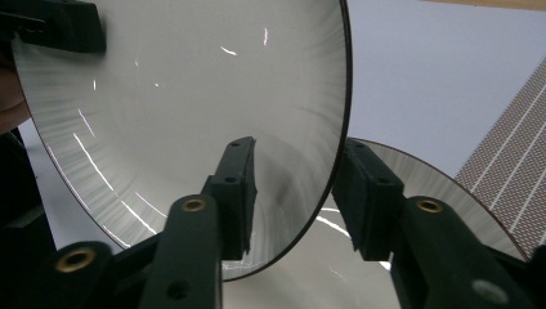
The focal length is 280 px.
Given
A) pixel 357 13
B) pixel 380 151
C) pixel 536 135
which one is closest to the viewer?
pixel 380 151

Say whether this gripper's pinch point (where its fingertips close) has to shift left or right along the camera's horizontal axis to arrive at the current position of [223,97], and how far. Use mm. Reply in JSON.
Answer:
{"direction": "left", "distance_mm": 32}

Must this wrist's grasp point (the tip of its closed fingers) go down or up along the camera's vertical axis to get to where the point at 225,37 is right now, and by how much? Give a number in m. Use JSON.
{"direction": "up", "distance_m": 0.059}

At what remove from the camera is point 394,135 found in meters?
0.220

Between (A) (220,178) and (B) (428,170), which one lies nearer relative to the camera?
(A) (220,178)

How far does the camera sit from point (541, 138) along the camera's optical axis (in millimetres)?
190

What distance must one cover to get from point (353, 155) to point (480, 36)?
1.002ft

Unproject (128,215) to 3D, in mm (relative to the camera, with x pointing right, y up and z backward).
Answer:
(-84, -36, -162)

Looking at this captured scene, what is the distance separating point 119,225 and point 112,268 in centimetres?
11.7

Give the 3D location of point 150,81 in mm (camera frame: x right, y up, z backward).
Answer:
(-65, 39, -148)

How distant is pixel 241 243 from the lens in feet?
0.257

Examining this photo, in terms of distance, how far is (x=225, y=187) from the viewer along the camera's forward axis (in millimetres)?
74

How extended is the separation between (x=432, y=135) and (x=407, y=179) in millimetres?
86

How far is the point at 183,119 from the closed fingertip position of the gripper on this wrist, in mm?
71

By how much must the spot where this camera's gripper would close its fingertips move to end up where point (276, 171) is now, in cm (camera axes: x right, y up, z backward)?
(-0.7, -0.1, -0.9)

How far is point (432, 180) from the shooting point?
140 millimetres

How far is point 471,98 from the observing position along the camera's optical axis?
230 millimetres

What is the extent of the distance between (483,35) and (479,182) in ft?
0.665

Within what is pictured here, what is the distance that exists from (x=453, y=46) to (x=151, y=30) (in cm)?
29.3

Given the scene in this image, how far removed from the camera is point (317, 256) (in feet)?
0.521

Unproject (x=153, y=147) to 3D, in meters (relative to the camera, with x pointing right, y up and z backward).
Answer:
(-0.068, 0.004, -0.160)

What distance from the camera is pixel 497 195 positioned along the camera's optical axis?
169 mm

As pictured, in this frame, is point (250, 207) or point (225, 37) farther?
point (225, 37)

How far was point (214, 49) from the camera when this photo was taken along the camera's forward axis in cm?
13.0

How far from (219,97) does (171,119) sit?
0.111ft

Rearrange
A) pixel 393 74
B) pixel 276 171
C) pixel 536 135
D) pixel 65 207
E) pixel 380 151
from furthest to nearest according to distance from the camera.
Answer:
1. pixel 393 74
2. pixel 65 207
3. pixel 536 135
4. pixel 380 151
5. pixel 276 171
